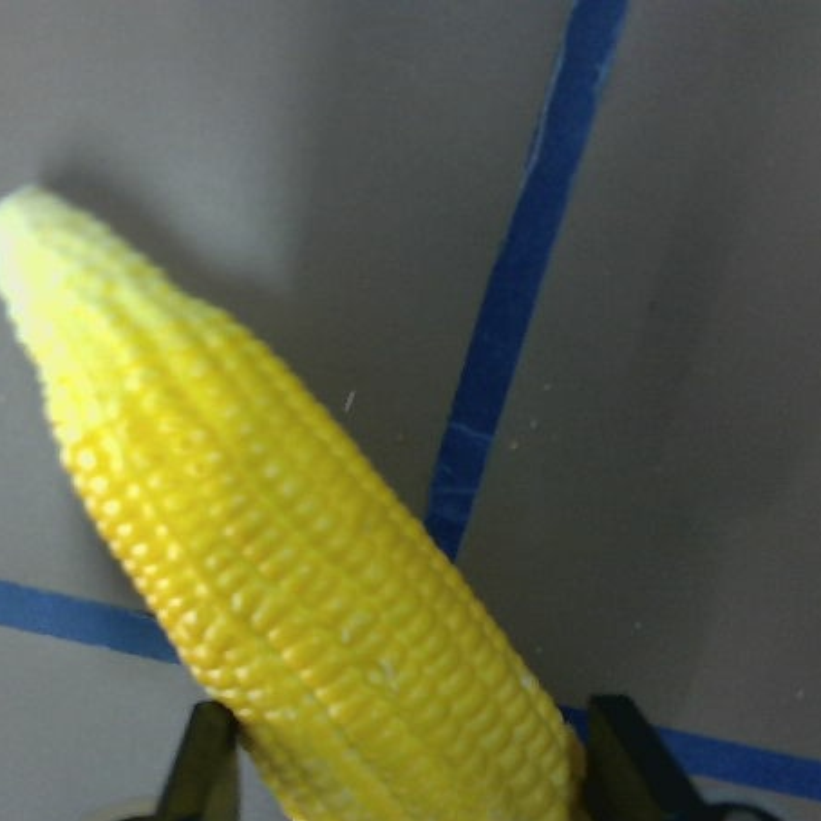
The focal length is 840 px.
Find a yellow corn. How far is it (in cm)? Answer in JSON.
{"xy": [404, 733], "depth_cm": 13.3}
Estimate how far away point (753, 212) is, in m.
0.164
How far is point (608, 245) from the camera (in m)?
0.164
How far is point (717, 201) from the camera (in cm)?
16.3
